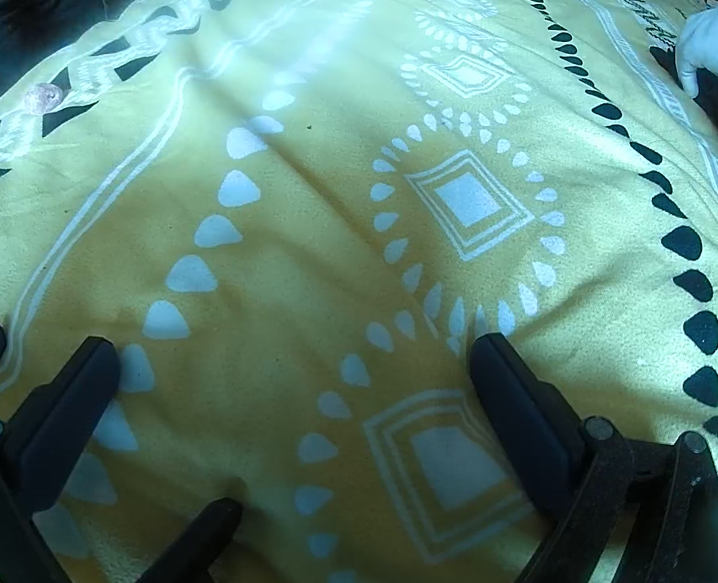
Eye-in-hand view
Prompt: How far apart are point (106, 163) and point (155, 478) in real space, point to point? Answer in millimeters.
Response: 371

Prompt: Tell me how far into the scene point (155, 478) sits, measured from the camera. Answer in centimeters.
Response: 25

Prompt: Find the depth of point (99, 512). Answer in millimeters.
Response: 222

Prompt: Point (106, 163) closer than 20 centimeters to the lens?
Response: no

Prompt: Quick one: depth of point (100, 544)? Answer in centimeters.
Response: 21

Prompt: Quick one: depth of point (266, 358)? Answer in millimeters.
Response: 287

